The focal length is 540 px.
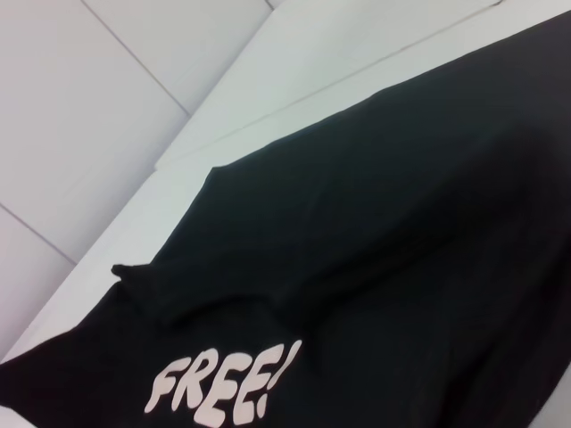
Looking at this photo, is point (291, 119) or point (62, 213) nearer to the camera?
point (291, 119)

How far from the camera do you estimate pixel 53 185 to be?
990mm

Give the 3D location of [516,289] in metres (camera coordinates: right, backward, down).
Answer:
(0.113, -0.273, 0.037)

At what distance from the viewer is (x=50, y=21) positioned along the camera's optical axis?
1.010 meters

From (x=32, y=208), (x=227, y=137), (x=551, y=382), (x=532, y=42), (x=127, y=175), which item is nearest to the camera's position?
(x=551, y=382)

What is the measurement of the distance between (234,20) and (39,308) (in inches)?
30.40

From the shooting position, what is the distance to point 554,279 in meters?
0.268

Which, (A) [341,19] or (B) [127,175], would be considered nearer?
(A) [341,19]

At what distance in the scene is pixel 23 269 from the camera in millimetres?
945

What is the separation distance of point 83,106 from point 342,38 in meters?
0.526

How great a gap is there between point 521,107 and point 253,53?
87.4cm

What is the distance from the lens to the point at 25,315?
0.934m

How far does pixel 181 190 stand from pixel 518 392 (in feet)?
2.135

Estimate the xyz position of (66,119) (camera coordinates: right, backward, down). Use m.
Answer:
(-0.417, -1.015, -0.181)

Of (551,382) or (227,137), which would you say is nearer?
(551,382)

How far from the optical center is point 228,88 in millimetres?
1081

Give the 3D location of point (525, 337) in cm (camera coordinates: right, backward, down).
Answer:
(11.0, -25.5, 5.7)

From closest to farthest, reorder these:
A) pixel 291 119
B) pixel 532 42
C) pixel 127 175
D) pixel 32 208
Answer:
pixel 532 42, pixel 291 119, pixel 32 208, pixel 127 175

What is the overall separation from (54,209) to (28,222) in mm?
51

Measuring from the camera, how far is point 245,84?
1019mm

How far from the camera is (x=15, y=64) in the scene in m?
0.965

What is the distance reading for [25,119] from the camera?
0.969 metres

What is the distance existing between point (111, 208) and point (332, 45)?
53.2 cm
